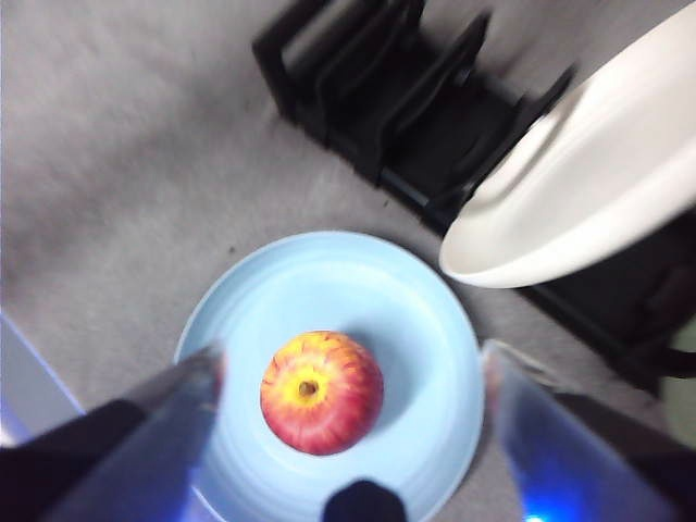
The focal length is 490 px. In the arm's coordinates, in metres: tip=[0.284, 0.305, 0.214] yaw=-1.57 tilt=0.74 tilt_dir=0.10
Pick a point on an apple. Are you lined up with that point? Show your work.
Apple: pixel (321, 393)
Going straight down, the gripper lands at: (377, 401)
Gap right in the image ≈ -0.030 m
Gap up in the image ≈ 0.003 m
Image right, in the arm's axes = (cos(yaw), sin(yaw)) = (cos(-1.57), sin(-1.57)) = (0.001, -1.000)
Image up, in the arm's axes = (-sin(yaw), cos(yaw)) = (1.000, 0.001)
Move = gap right × image right + gap up × image up = -0.030 × (0.001, -1.000) + 0.003 × (1.000, 0.001) = (0.003, 0.030) m
Goal = tip + move = (0.284, 0.305) + (0.003, 0.030) = (0.287, 0.335) m
Distance to move = √(0.003² + 0.030²) = 0.030 m
Lined up (within 0.02 m)? 0.030 ≥ 0.02, so no
